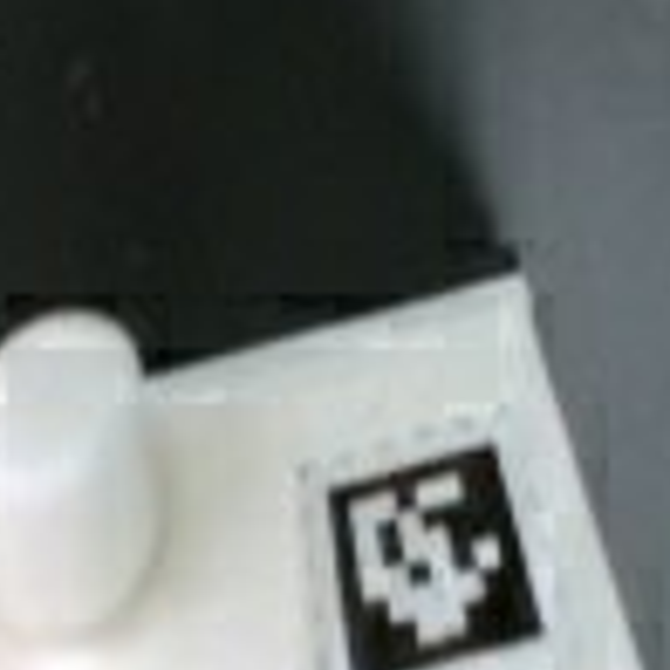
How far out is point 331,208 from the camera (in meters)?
0.138

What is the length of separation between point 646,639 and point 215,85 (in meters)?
0.082

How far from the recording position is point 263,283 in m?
0.140

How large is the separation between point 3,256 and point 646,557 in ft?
0.309

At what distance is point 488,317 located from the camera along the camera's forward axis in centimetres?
14.0

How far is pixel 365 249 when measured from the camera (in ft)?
0.460

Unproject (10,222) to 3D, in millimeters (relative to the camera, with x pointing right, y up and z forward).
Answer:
(-40, 8, 133)

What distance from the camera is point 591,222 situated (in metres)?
0.143

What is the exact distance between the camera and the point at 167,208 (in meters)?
0.135

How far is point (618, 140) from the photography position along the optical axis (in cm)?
14.0

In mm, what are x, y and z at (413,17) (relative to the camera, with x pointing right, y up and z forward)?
(9, 22, 132)

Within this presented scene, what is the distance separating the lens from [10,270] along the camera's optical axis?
5.32 inches

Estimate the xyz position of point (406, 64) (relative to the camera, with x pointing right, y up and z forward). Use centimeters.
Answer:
(0.9, 1.9, 13.4)

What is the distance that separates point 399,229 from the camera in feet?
0.459
